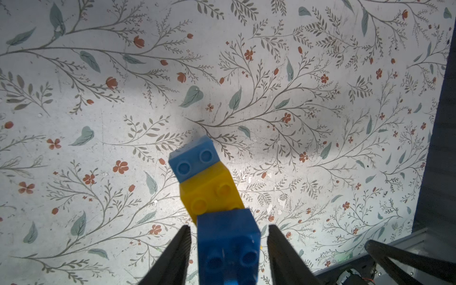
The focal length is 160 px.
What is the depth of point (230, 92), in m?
0.22
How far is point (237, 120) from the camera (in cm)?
23.2
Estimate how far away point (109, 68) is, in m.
0.18
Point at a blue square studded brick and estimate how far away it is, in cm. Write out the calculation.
Location: (193, 157)
Edges: (172, 169), (214, 147)
Apparent size = √((214 - 172)² + (169 - 147)²) = 47 px
True size ≈ 3.0 cm
Distance from the camera = focal length × true size / apparent size = 160 × 3.0 / 47 = 10.2 cm
